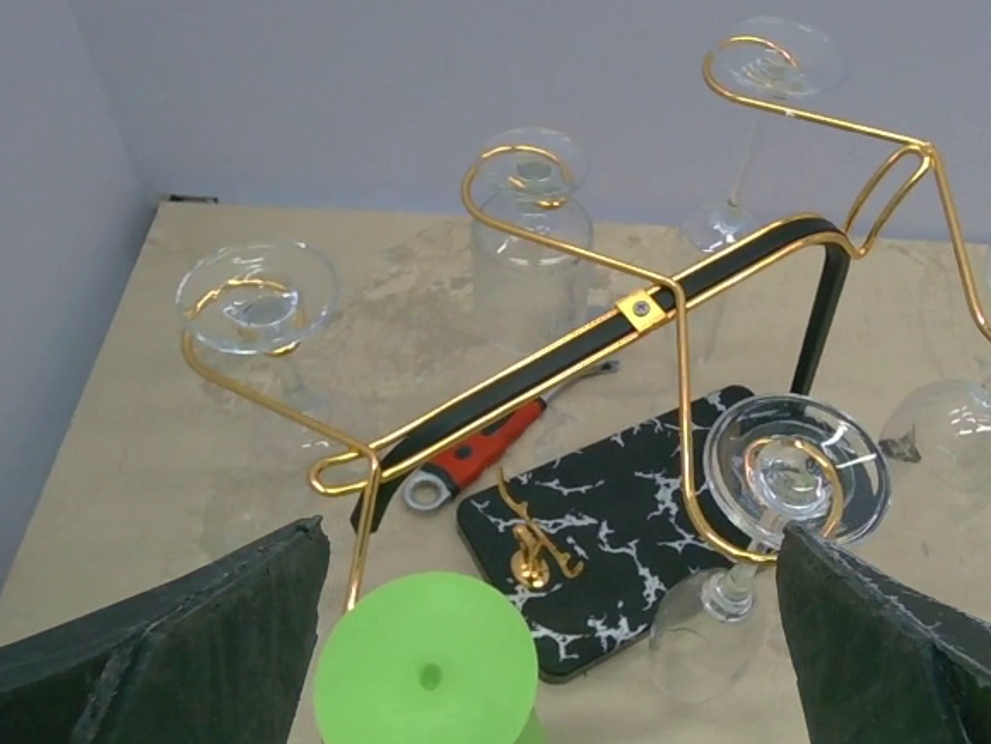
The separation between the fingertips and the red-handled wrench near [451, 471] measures 39.0 centimeters.
